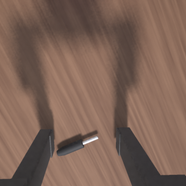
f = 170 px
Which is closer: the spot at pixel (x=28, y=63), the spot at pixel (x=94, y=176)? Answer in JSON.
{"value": "spot at pixel (x=28, y=63)"}

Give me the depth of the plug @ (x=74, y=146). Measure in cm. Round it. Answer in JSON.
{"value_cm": 17}

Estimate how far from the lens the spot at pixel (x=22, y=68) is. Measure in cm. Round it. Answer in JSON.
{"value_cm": 16}

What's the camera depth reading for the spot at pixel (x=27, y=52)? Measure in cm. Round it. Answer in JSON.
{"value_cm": 16}

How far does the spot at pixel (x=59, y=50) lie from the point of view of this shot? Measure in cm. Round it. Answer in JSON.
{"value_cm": 16}

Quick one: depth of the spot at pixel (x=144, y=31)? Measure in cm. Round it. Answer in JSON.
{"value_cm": 16}

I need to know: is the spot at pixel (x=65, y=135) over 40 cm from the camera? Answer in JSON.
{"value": false}

